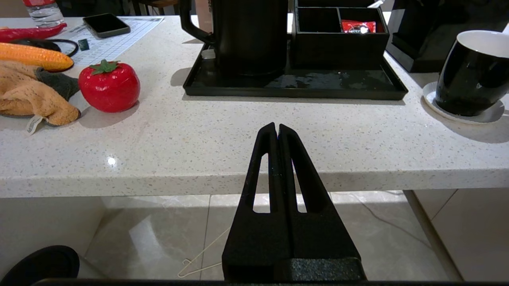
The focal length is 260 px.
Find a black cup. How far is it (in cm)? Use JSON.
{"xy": [473, 76], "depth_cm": 33.1}
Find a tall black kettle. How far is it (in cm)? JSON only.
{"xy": [250, 35], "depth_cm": 42.3}
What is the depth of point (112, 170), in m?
0.318
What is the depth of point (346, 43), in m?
0.464
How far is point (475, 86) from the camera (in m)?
0.337
